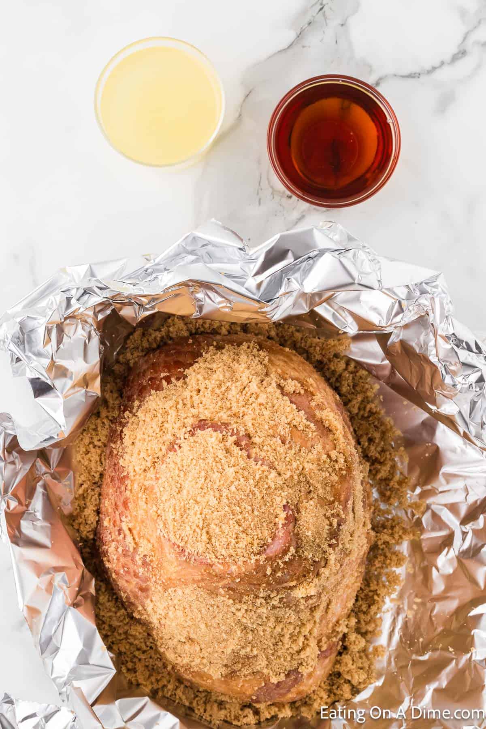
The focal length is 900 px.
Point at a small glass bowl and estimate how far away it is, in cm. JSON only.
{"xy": [326, 92], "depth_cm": 62.2}
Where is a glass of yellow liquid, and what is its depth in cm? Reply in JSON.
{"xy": [160, 102], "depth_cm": 63.1}
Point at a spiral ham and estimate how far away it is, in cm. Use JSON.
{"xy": [235, 514], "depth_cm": 52.5}
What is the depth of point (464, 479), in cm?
61.3
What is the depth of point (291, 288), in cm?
55.6
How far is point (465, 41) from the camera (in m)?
0.649
